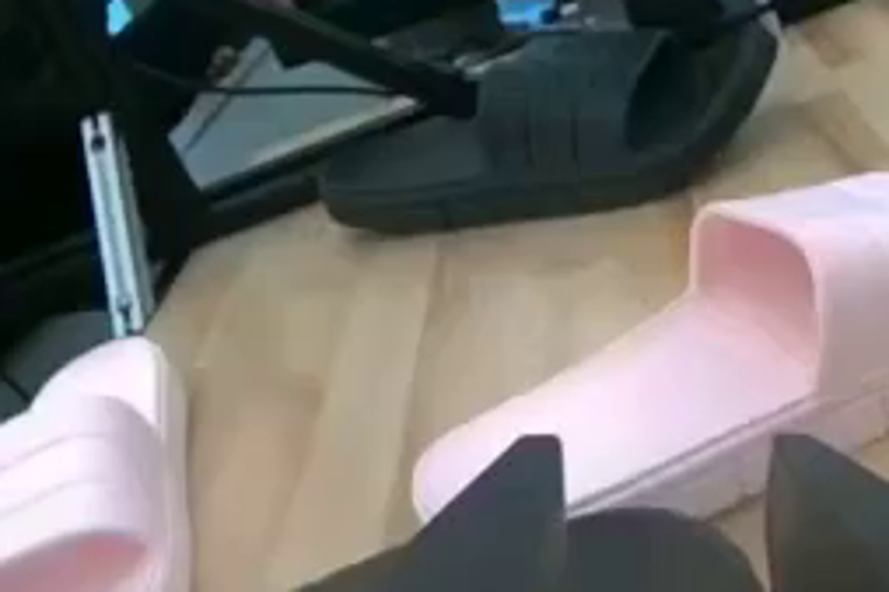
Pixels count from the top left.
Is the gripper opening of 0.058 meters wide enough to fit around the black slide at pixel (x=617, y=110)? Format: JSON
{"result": false}
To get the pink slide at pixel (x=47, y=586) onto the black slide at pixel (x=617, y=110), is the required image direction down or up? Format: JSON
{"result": "up"}
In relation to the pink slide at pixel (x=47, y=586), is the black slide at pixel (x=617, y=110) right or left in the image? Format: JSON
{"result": "right"}
